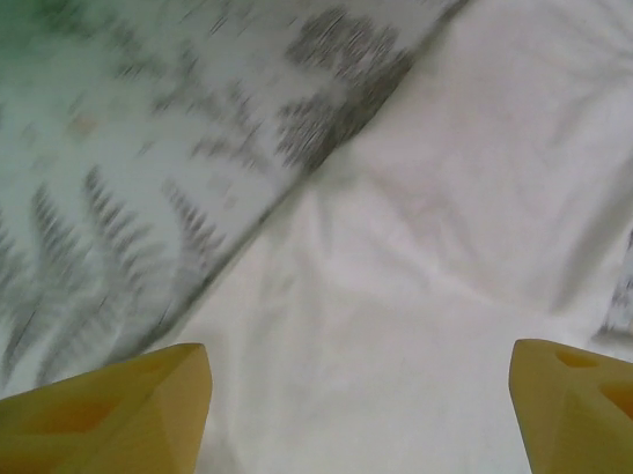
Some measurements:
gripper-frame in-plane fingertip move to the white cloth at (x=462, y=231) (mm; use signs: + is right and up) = (55, -47)
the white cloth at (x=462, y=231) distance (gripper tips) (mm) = 152
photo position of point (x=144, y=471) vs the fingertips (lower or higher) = lower
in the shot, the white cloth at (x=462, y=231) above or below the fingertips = above
